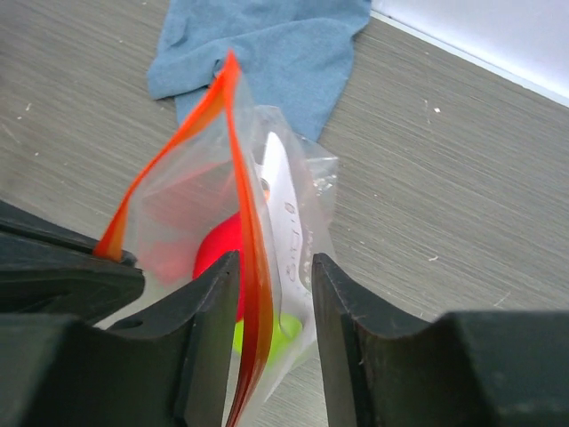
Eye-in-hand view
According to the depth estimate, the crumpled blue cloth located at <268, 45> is 44.9cm from the camera.
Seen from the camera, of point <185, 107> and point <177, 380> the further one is point <185, 107>.
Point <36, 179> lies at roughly 40.1cm from the camera.
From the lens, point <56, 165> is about 40.7cm away.
